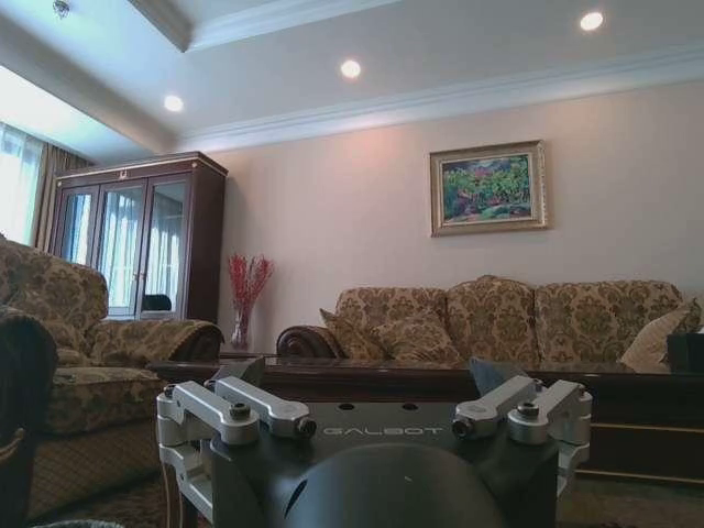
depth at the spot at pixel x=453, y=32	2.75 metres
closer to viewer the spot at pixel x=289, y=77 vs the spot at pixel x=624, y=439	the spot at pixel x=624, y=439
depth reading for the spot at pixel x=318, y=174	3.60 metres
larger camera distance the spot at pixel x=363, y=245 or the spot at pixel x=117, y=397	the spot at pixel x=363, y=245
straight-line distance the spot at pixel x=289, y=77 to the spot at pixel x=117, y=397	2.61 metres
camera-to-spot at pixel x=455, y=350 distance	2.60 metres
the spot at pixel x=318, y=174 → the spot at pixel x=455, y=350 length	1.86 metres
